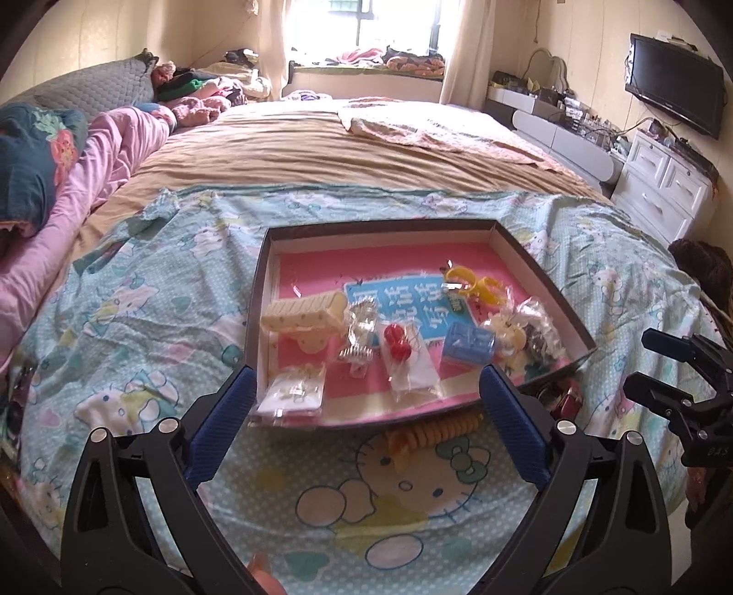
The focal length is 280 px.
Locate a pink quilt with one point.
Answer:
[115,151]

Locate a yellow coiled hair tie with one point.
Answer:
(435, 430)

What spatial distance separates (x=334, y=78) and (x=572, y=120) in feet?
6.928

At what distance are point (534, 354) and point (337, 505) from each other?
0.674ft

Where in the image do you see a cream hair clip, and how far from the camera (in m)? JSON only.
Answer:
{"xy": [305, 311], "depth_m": 0.209}

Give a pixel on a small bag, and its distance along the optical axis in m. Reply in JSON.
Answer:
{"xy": [296, 394], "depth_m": 0.162}

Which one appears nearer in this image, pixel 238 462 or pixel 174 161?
pixel 238 462

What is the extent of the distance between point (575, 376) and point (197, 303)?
1.296ft

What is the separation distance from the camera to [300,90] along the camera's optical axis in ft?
6.929

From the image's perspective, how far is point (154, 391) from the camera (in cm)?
18.1

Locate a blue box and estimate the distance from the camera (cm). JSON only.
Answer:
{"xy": [467, 344], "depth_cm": 21.5}

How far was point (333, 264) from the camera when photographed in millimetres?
314

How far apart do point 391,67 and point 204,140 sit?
2201mm

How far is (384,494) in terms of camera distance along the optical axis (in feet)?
0.497

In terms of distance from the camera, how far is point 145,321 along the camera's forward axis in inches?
9.42

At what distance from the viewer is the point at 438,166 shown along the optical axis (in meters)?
0.577

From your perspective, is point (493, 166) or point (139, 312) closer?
point (139, 312)

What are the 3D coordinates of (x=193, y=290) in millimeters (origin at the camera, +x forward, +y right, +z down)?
(277, -196, -1)

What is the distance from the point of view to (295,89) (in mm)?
2099

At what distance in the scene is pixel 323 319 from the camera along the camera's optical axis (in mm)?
203

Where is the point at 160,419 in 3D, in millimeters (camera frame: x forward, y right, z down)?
(164, -165, 103)

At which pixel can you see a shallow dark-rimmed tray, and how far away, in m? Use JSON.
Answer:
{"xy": [262, 284], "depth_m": 0.252}

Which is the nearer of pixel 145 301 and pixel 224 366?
pixel 224 366
